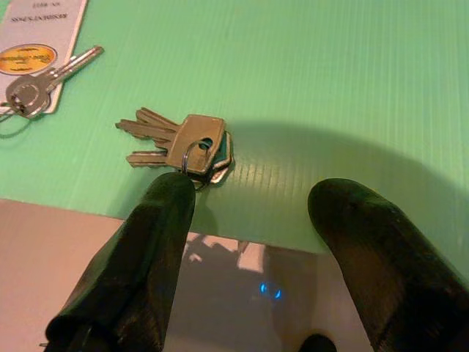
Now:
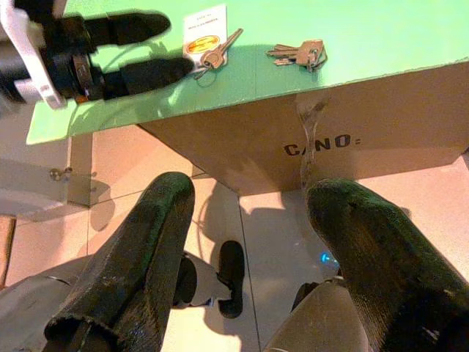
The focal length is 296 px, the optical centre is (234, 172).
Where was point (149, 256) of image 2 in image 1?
on the gripper
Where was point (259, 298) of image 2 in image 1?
out of view
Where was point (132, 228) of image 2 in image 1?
on the gripper
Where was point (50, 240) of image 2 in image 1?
out of view
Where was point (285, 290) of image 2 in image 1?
out of view
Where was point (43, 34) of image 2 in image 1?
out of view
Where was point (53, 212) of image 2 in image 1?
out of view
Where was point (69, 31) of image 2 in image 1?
out of view
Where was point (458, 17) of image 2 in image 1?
out of view
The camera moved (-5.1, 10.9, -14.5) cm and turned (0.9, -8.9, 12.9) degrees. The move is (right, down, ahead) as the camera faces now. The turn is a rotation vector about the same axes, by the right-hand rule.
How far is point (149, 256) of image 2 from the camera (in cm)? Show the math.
Match in image 1: it moves with the camera, so can't triangulate
Depth by eye: about 6.3 cm
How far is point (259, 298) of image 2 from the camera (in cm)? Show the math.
Match in image 1: out of view, so can't triangulate
Depth by eye: about 66.9 cm
